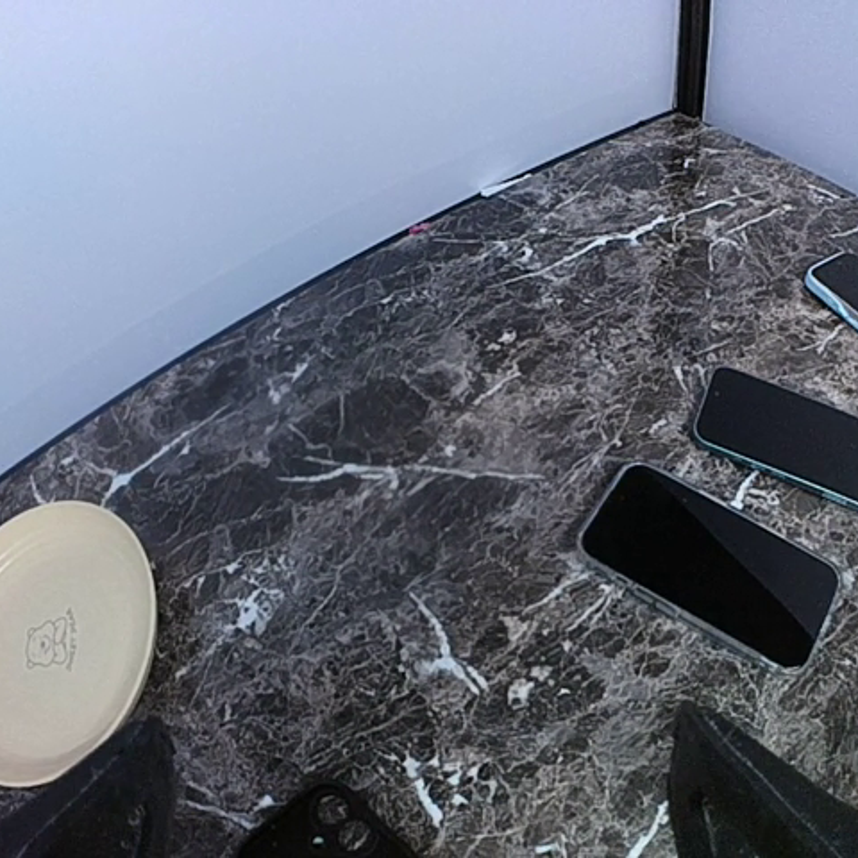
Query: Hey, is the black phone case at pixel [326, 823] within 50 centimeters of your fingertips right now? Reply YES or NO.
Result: YES
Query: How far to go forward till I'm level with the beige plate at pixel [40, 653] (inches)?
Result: Something like 7.3 inches.
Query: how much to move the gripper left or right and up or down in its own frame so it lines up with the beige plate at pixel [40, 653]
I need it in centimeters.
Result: Aligning the claw with the beige plate at pixel [40, 653] in the tool frame takes 24.8 centimeters left and 18.4 centimeters down.
